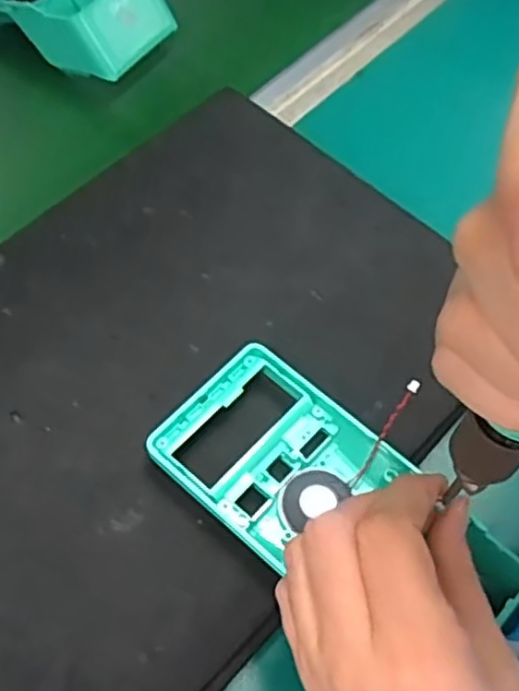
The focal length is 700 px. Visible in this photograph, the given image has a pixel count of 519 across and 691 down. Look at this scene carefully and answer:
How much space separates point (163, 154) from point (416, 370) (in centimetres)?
20.2

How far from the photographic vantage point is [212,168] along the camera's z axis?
44.0cm

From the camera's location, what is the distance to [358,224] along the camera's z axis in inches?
16.89

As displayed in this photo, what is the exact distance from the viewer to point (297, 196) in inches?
17.23

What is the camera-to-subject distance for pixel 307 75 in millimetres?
536

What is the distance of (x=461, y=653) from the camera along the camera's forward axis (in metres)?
0.20

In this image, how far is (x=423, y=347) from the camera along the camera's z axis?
1.275 feet

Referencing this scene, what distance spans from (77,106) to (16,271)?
0.17 meters

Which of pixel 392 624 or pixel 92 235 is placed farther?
pixel 92 235

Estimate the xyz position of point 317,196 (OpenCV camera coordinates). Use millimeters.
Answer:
(34, -89, 439)

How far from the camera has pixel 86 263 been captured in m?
0.40

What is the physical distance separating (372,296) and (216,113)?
159 millimetres

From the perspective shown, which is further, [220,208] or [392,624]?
[220,208]

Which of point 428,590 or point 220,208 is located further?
point 220,208

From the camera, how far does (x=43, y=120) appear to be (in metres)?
0.51

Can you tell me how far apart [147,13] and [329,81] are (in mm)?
136

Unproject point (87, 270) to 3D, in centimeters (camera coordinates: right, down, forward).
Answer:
(-9.8, -4.1, 39.4)

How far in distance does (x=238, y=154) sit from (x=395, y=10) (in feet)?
0.77

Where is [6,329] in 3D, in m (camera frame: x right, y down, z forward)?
(-0.137, -0.008, 0.370)

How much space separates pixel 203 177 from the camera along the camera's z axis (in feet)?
1.43

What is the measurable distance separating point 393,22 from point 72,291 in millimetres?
355
